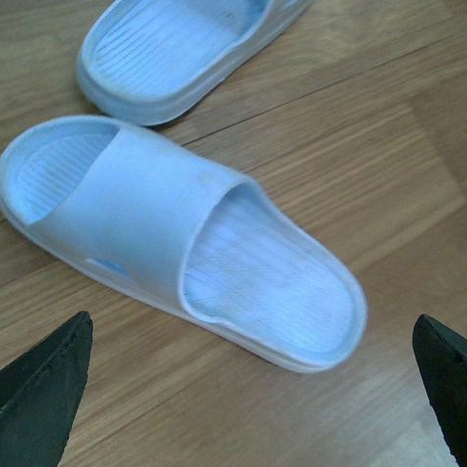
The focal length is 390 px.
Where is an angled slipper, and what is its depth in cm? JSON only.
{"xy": [173, 233], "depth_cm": 18.1}
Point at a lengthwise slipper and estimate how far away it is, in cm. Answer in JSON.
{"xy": [173, 49], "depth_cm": 26.0}
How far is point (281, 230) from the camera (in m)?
0.248
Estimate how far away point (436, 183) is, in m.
0.330
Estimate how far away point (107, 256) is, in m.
0.198
